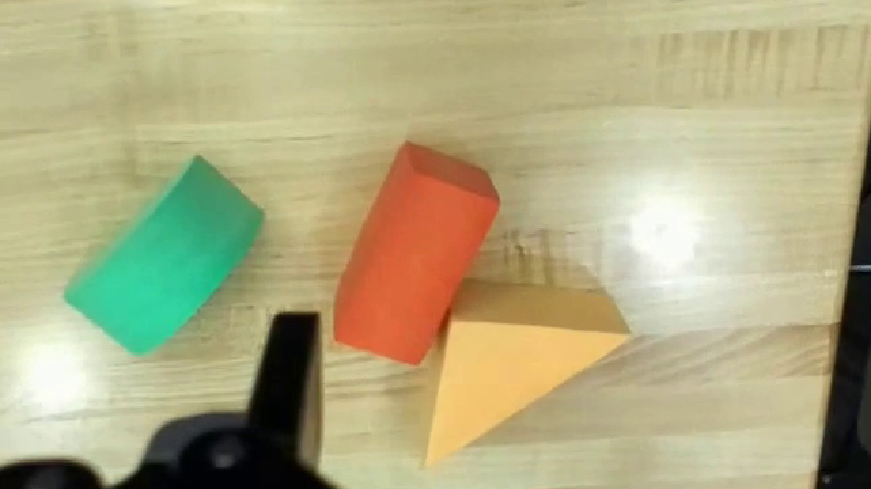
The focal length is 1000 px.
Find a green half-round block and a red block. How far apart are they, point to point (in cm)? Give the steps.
Green half-round block: at (170, 254), depth ~ 36.1 cm
Red block: at (419, 258), depth ~ 36.5 cm
Offset in the image plane ~ 9.0 cm
Depth offset = 36.5 - 36.1 = 0.4 cm
Total distance = sqrt(offset in the image plane**2 + depth offset**2) = sqrt(9.0**2 + 0.4**2) = 9.0 cm
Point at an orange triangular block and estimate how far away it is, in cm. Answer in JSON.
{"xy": [506, 371], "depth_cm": 39.1}
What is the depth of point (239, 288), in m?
0.417
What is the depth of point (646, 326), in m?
0.431
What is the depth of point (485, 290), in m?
0.410
